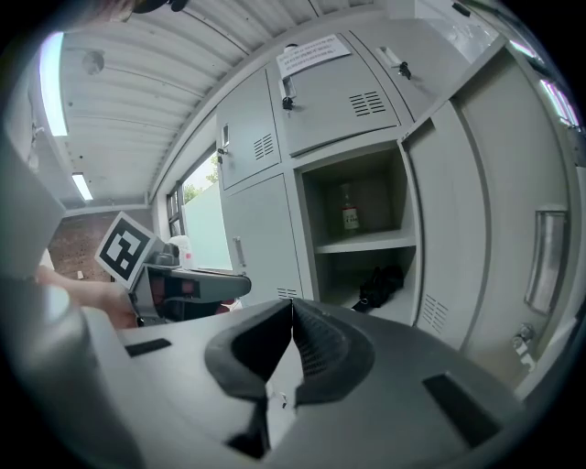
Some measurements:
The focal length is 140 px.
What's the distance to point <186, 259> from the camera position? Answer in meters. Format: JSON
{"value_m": 1.319}
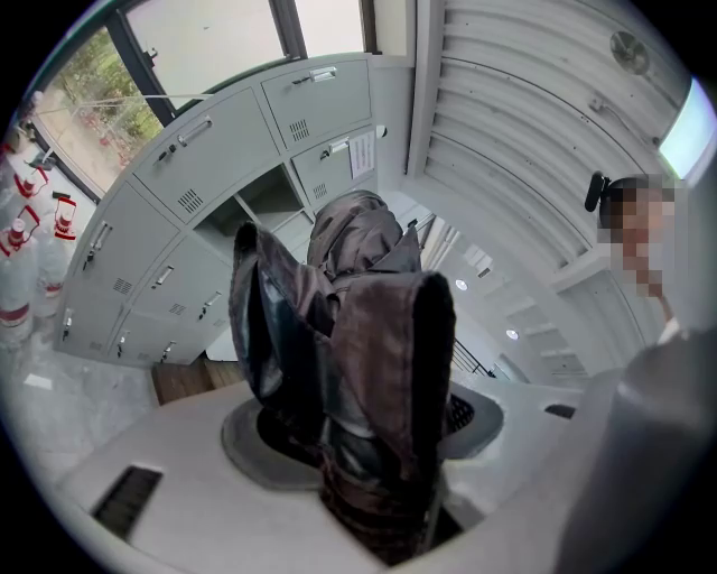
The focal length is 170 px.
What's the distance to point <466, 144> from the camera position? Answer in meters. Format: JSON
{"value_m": 1.073}
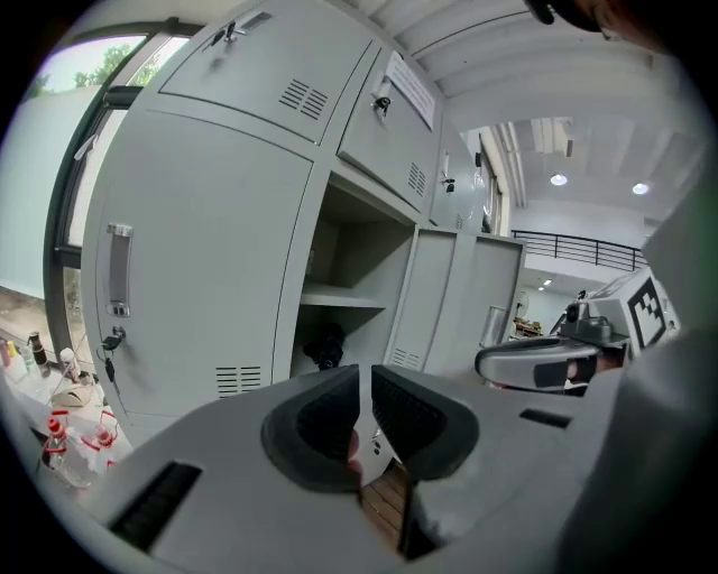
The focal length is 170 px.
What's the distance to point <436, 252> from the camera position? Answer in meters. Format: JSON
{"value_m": 0.374}
